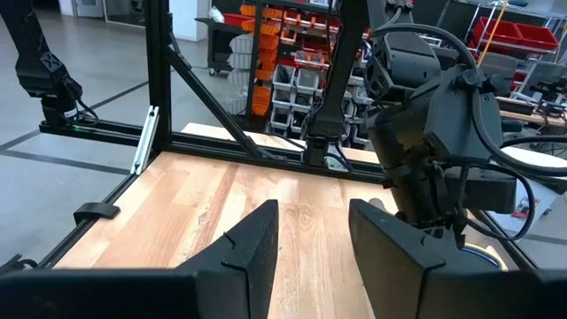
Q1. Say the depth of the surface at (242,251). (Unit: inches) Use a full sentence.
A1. The surface at (242,251) has a depth from the camera of 2.6 inches.

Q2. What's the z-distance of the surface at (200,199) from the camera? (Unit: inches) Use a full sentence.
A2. The camera is separated from the surface at (200,199) by 21.1 inches.

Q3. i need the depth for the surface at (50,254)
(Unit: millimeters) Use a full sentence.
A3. From where the picture was taken, the surface at (50,254) is about 383 millimeters away.

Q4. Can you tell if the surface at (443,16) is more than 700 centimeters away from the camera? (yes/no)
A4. No

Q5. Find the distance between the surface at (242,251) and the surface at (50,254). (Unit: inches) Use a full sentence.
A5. Going straight from the surface at (242,251) to the surface at (50,254) covers 17.8 inches.

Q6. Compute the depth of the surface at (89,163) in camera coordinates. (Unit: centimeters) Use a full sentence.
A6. Relative to the camera, the surface at (89,163) sits at a depth of 204.1 centimeters.

